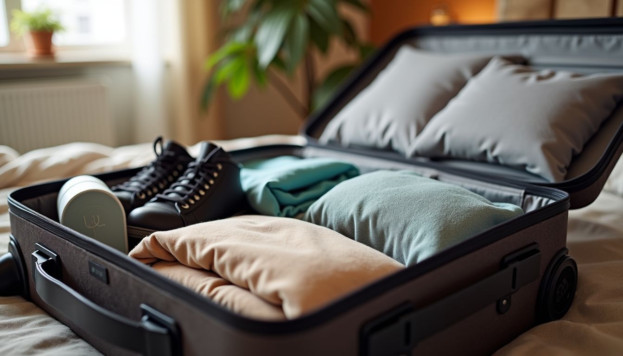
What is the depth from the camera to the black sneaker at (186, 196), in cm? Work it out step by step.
Opposite edges: (127, 218), (244, 192)
Real span across the line of sight ≈ 21.7 cm
Span in the image = √((244 - 127)² + (218 - 192)²) = 120 px
Focal length ≈ 540 px
Depth = focal length · real span / span in the image = 540 · 21.7 / 120 = 97.7 cm
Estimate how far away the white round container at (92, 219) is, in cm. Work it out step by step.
Opposite edges: (57, 195), (127, 226)
Real span across the line of sight ≈ 12.8 cm
Span in the image = √((127 - 57)² + (226 - 195)²) = 77 px
Depth = focal length · real span / span in the image = 540 · 12.8 / 77 = 89.8 cm
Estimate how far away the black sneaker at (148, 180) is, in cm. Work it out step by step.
Opposite edges: (183, 146), (125, 211)
Real span across the line of sight ≈ 17.4 cm
Span in the image = √((183 - 125)² + (211 - 146)²) = 87 px
Depth = focal length · real span / span in the image = 540 · 17.4 / 87 = 108.0 cm
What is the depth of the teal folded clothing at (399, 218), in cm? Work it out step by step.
Opposite edges: (304, 219), (522, 210)
Real span across the line of sight ≈ 33.6 cm
Span in the image = √((522 - 304)² + (219 - 210)²) = 218 px
Depth = focal length · real span / span in the image = 540 · 33.6 / 218 = 83.2 cm
